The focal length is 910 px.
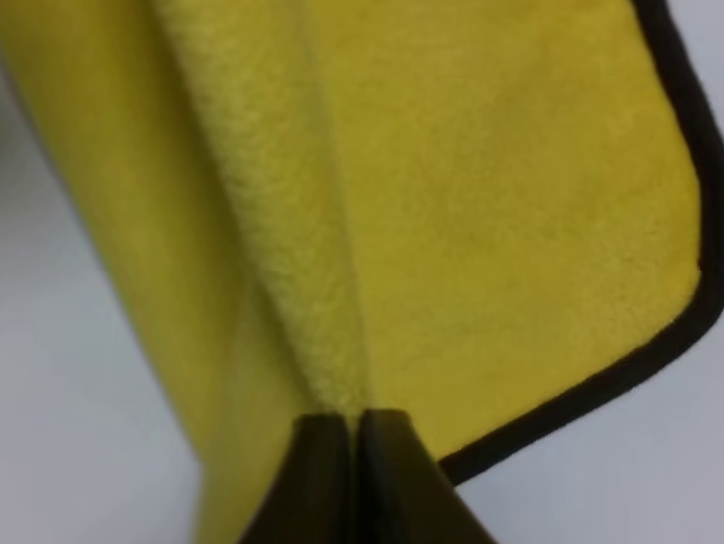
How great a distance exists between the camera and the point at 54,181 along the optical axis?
223 millimetres

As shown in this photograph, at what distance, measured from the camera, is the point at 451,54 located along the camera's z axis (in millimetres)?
228

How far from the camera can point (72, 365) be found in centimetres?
23.5

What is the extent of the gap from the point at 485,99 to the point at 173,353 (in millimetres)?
103

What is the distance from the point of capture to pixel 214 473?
0.246 metres

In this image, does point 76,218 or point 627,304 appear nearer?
point 76,218

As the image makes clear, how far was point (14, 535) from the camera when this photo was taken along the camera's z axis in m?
0.241

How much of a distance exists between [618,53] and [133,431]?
0.535ft

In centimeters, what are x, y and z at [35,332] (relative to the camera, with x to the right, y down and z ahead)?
(-8.4, 1.5, 23.1)

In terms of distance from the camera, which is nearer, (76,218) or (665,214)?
(76,218)

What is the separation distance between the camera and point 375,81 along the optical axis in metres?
0.223

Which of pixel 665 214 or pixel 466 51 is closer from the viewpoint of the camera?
pixel 466 51

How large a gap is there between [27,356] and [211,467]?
5.6cm

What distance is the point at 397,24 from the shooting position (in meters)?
0.222

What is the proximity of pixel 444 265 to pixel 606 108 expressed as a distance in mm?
60

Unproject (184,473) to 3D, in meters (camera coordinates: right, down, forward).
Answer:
(-0.049, 0.055, 0.250)

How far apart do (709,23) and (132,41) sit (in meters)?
0.162

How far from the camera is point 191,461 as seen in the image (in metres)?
0.250

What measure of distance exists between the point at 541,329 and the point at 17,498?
147 millimetres

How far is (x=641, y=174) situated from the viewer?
0.826 feet

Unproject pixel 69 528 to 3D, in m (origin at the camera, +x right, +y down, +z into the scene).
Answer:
(-0.079, 0.069, 0.245)
